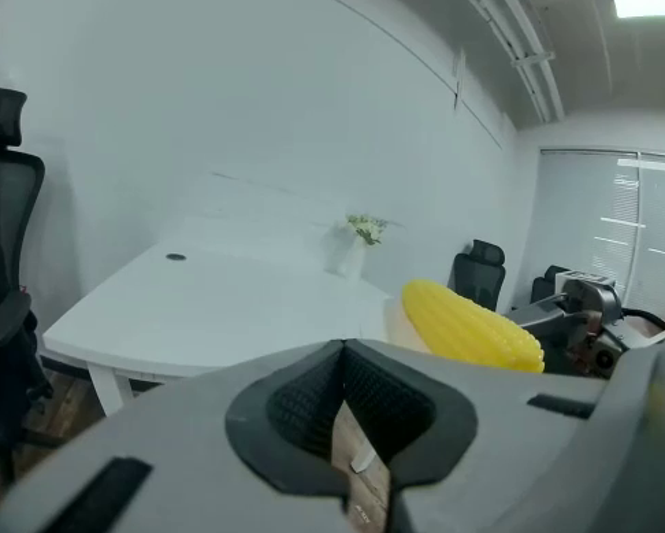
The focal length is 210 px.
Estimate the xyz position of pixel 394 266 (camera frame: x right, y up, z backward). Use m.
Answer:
(0.393, -0.004, -1.274)

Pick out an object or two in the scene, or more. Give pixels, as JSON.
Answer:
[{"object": "corn", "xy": [470, 325]}]

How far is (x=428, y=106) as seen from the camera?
1.051 meters

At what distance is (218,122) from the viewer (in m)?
0.651

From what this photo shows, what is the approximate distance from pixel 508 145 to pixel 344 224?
90.79 inches

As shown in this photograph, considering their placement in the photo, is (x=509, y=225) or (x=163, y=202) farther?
(x=509, y=225)

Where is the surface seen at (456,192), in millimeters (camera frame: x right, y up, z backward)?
(956, 551, -1372)

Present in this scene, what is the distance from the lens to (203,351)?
0.307m

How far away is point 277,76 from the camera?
67.2 cm

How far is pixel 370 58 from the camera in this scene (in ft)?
2.616

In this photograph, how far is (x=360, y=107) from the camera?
874 millimetres

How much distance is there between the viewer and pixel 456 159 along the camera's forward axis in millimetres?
1286

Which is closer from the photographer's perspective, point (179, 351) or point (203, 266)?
point (179, 351)

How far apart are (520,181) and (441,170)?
1534 mm

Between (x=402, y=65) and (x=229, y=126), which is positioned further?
(x=402, y=65)

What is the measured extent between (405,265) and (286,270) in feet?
2.654

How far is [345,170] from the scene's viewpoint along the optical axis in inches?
37.31

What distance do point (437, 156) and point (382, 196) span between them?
1.881 ft
